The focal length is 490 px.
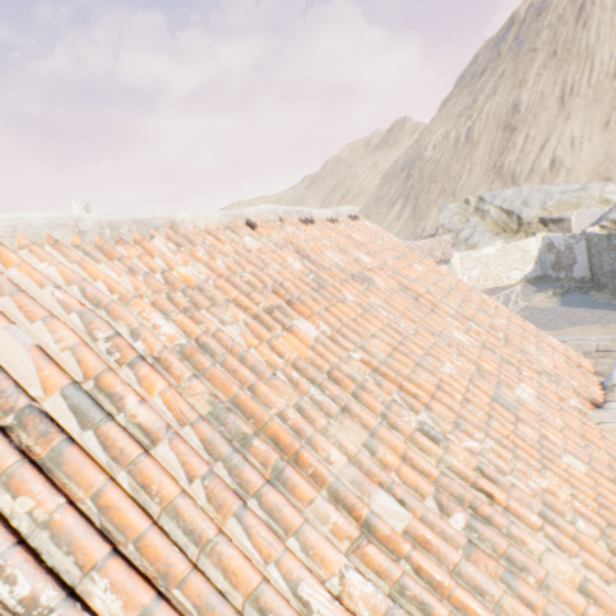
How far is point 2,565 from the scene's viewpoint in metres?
1.30

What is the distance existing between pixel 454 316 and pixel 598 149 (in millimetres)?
61179

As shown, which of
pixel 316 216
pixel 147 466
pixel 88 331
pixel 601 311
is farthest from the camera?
pixel 601 311

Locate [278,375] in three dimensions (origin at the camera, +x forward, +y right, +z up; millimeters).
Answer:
(2959, -190, -416)

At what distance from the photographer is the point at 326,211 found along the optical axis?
23.5 feet

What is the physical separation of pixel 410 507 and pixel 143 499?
4.59 ft

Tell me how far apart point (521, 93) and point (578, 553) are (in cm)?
8132

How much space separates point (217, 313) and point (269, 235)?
6.56 ft

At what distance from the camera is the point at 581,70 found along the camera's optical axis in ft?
217

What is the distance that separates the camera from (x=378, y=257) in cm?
650

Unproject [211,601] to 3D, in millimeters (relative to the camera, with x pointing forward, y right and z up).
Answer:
(1526, -316, -954)

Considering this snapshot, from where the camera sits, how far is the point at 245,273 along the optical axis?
3862mm

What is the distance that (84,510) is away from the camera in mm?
1583

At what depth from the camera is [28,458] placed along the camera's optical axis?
159 cm

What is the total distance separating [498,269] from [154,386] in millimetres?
38174

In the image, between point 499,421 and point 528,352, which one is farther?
point 528,352

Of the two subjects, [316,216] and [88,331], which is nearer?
[88,331]

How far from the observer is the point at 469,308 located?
21.6 feet

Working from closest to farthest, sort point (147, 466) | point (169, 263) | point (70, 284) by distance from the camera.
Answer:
1. point (147, 466)
2. point (70, 284)
3. point (169, 263)

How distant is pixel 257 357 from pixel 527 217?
1581 inches

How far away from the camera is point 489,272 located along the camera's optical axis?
3750 cm

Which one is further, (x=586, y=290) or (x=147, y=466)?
(x=586, y=290)

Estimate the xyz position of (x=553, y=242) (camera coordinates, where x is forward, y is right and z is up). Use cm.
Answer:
(3494, 1664, 447)
